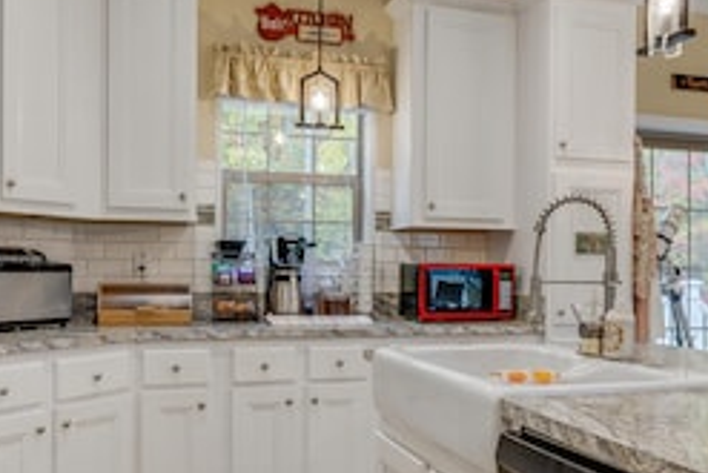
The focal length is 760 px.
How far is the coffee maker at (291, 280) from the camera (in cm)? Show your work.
Edges: (291, 236), (285, 315)
Real size ≈ 38.1 cm
Size in pixels = √((291 − 285)² + (315 − 236)²) = 79 px
Distance = focal length × real size ÷ size in pixels = 760 × 38.1 ÷ 79 = 366.5 cm
